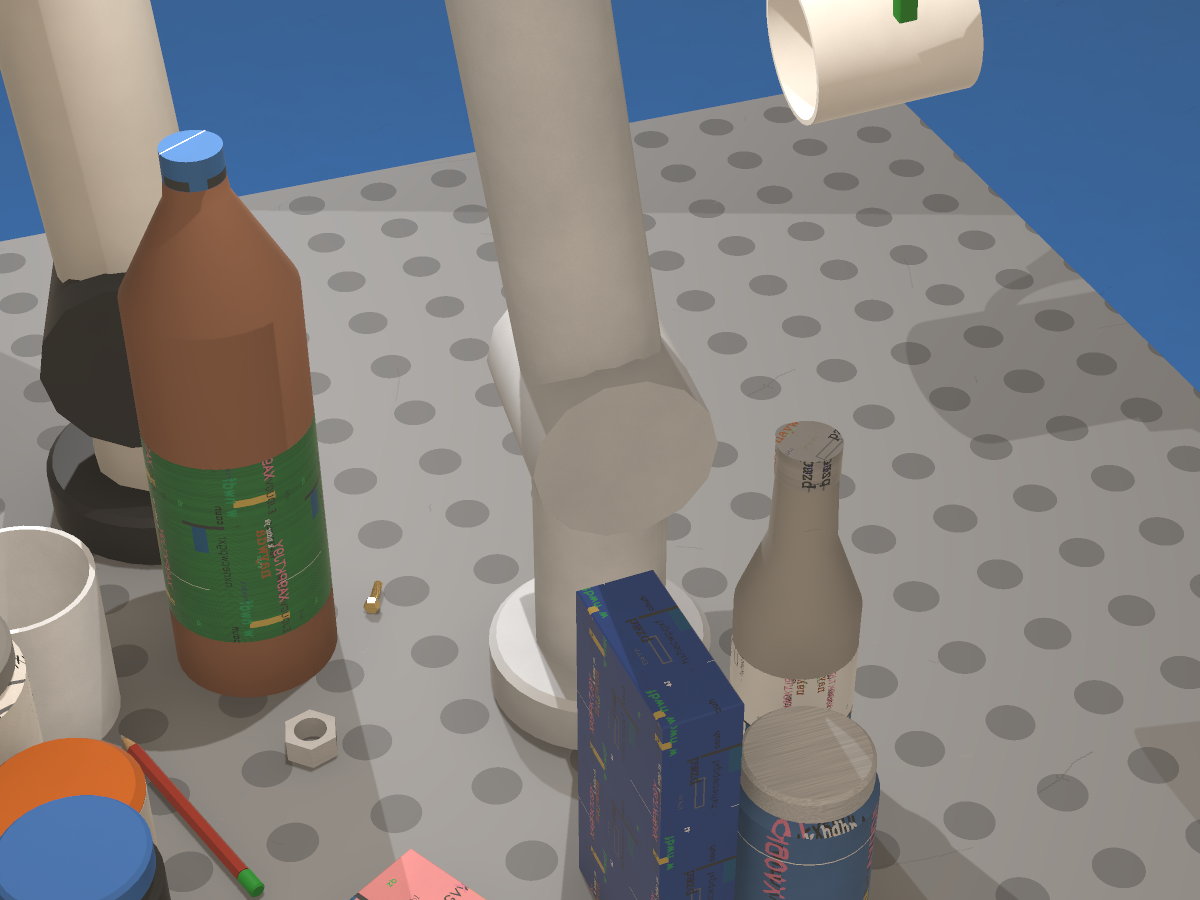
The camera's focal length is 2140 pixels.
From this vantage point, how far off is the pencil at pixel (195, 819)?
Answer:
106.7 centimeters
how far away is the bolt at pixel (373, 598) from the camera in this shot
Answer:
119.8 centimeters
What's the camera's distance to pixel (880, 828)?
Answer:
107.2 centimeters
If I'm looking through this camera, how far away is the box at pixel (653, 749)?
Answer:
89.1 centimeters
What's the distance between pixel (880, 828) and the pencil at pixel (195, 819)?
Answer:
34.2 centimeters
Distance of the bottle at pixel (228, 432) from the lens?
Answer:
103.9 centimeters
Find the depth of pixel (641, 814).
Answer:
93.0 centimeters
